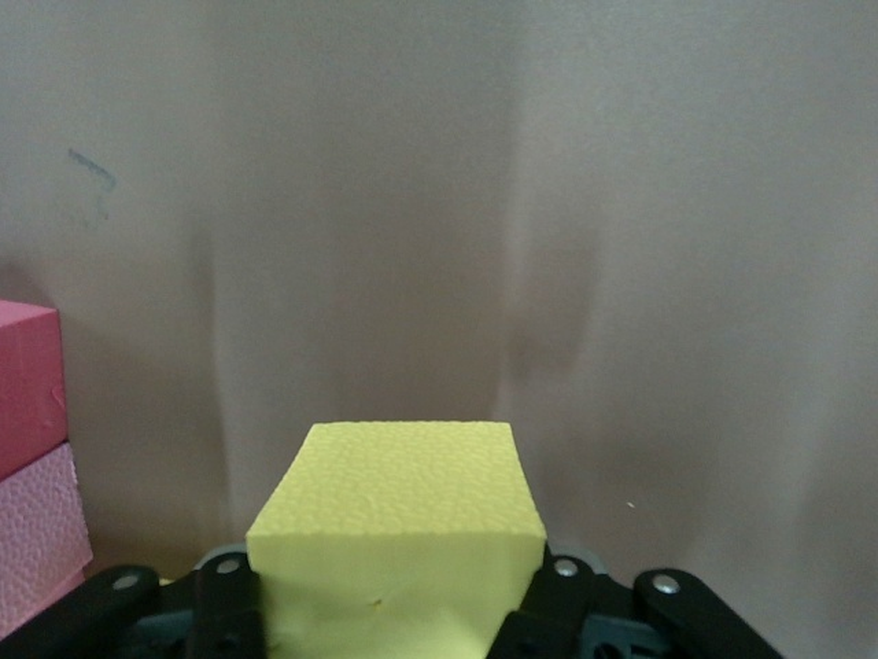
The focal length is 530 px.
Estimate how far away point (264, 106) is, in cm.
18.2
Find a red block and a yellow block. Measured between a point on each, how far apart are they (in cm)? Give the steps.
Red block: at (32, 371), depth ≈ 20.6 cm
Yellow block: at (394, 545), depth ≈ 10.6 cm
Difference in the image plane ≈ 15.3 cm
Depth difference = 20.6 − 10.6 = 10.0 cm
Straight-line distance = √(difference in the image plane² + depth difference²) = √(15.3² + 10.0²) = 18.3 cm
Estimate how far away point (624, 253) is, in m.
0.18
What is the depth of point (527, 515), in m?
0.11
